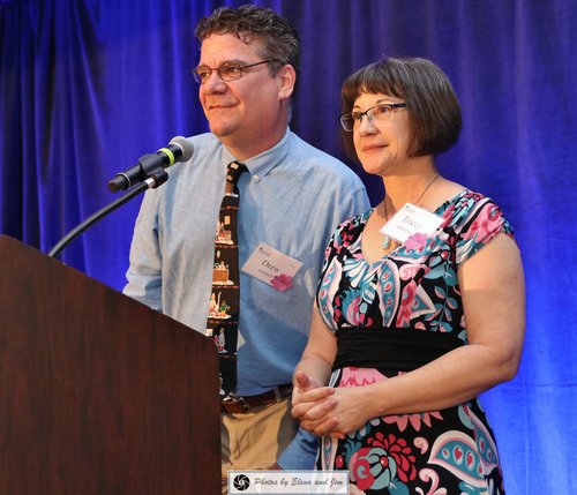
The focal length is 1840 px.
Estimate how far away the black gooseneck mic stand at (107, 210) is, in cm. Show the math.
Edge pixels: (48, 253), (167, 172)
True size across the line of sight ≈ 22.6 cm
Size in pixels = √((167 - 48)² + (253 - 172)²) = 144 px
Depth = focal length · true size / size in pixels = 1840 · 22.6 / 144 = 288.8 cm
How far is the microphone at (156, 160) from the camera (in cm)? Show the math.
Edge pixels: (107, 186), (192, 144)
True size across the line of sight ≈ 15.2 cm
Size in pixels = √((192 - 107)² + (186 - 144)²) = 95 px
Depth = focal length · true size / size in pixels = 1840 · 15.2 / 95 = 294.4 cm
